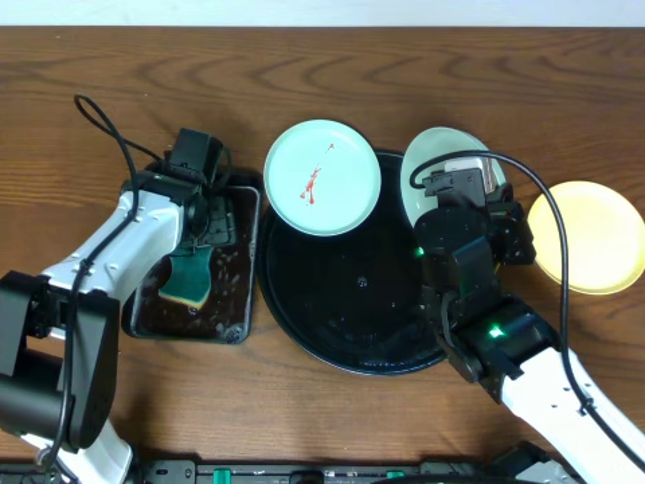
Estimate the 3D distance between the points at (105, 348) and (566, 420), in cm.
36.8
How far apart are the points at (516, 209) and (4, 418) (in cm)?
51.6
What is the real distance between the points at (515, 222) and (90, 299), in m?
0.42
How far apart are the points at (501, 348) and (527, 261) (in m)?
0.15
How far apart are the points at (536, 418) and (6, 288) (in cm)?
44.6
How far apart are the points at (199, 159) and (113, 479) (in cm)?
36.4
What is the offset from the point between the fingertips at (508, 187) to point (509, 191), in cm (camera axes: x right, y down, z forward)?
-0.1, 0.5, -0.7
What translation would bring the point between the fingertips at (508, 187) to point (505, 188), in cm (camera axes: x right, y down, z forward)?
-1.1, 0.3, -1.9
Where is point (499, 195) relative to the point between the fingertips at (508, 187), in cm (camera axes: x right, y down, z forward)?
-3.0, 1.3, -4.9
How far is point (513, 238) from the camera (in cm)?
64.1
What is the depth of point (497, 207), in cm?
64.8
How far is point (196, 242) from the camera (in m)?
0.82
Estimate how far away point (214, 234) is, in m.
0.82
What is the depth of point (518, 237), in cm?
63.7
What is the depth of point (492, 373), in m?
0.54
